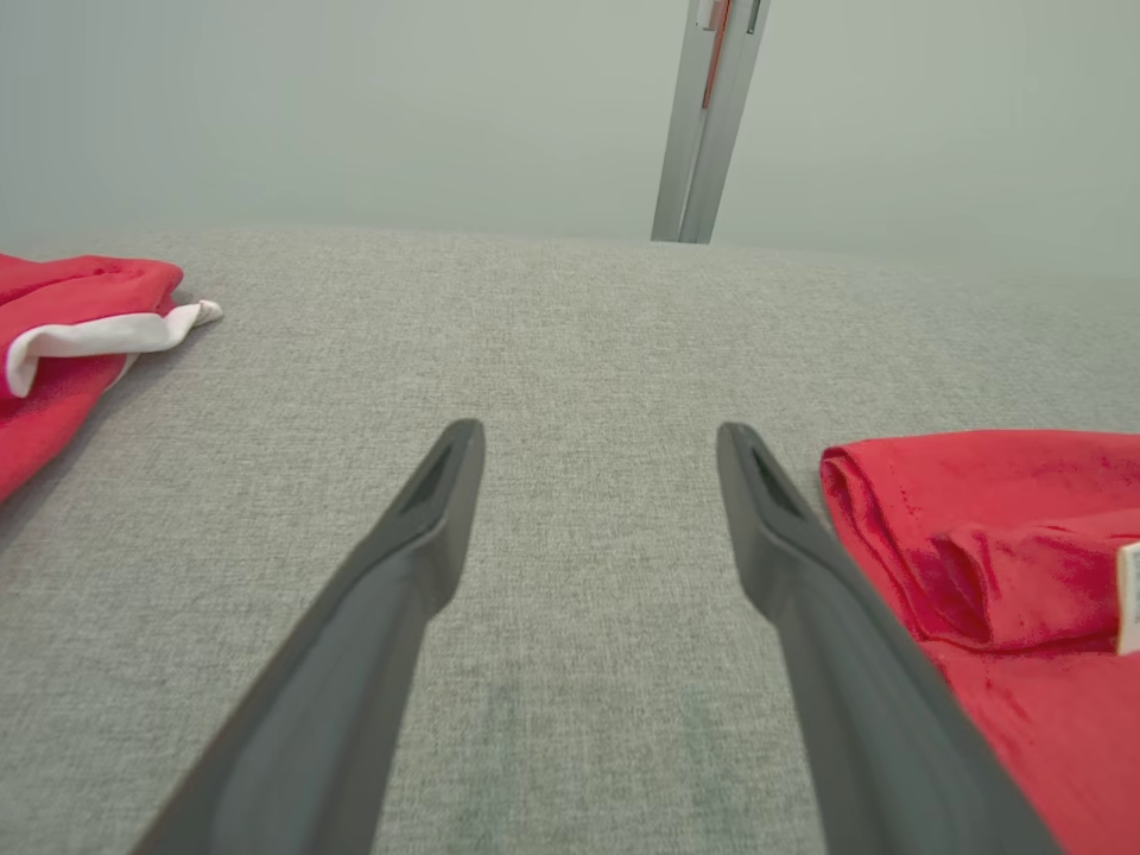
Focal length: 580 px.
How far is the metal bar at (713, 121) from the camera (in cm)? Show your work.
Real size ≈ 7.5 cm
Edge pixels: (671, 114), (738, 125)
Size in pixels = √((738 − 671)² + (125 − 114)²) = 68 px
Distance from the camera = focal length × real size / size in pixels = 580 × 7.5 / 68 = 64.0 cm
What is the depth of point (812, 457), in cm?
22.1
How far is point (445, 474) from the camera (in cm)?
9.1
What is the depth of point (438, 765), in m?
0.136
